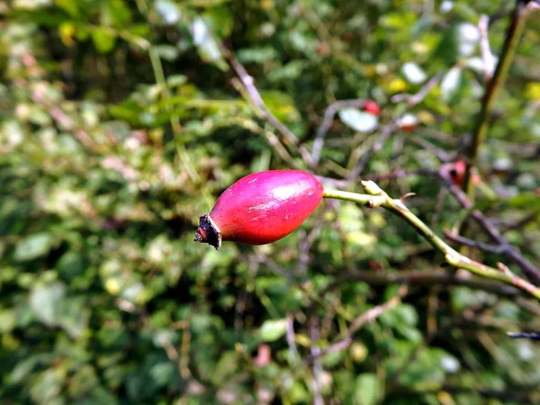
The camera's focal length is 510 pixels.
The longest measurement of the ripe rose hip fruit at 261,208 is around 1.0 inches.
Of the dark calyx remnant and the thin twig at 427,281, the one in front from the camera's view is the dark calyx remnant.
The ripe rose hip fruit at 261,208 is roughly 0.5 inches across.
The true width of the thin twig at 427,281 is 0.2 inches.
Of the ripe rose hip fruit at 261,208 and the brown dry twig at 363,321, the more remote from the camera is the brown dry twig.
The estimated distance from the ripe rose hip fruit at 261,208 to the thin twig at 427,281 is 4.2 inches.
